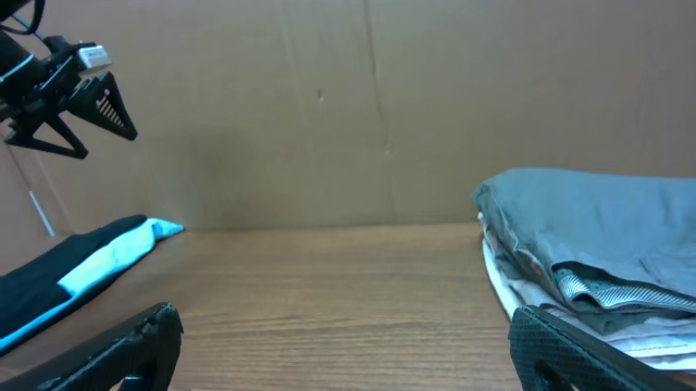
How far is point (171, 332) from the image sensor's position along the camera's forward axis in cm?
9.1

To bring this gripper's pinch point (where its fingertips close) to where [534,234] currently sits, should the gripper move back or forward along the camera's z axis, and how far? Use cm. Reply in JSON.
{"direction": "forward", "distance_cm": 27.6}

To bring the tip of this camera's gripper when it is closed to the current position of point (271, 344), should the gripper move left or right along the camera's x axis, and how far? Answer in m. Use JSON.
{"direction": "left", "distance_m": 0.087}

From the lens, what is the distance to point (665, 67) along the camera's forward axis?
49.8 cm

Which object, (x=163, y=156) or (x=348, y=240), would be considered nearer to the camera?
(x=348, y=240)

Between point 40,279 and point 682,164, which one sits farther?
point 40,279

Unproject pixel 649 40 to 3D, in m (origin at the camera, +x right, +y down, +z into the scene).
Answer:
(0.427, -0.215, 0.489)

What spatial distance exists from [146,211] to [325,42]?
0.566 metres

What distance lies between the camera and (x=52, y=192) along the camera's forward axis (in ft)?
2.815

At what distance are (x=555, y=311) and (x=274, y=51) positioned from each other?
553mm

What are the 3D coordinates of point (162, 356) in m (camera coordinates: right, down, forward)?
(-0.045, 0.040, 0.086)

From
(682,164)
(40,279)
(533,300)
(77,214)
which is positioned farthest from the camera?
(77,214)

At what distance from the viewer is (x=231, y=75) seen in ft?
2.090

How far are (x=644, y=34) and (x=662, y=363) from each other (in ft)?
1.436

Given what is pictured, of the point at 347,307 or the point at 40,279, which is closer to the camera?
the point at 347,307

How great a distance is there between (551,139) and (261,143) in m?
0.506

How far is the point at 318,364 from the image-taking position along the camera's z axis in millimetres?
380

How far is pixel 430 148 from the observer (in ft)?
2.007

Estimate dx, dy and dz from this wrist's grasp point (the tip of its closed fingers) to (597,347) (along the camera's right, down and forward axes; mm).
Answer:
(49, -5, -27)

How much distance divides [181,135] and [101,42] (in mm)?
222

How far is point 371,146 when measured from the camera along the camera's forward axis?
0.633m

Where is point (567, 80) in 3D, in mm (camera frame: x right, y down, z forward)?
(336, -171, 529)

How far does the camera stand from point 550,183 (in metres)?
0.451

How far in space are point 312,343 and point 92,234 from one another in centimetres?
64.4

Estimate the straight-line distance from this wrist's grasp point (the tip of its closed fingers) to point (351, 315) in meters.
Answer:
0.370

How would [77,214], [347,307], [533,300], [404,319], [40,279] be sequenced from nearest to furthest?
1. [533,300]
2. [404,319]
3. [347,307]
4. [40,279]
5. [77,214]

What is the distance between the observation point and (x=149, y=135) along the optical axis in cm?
72.7
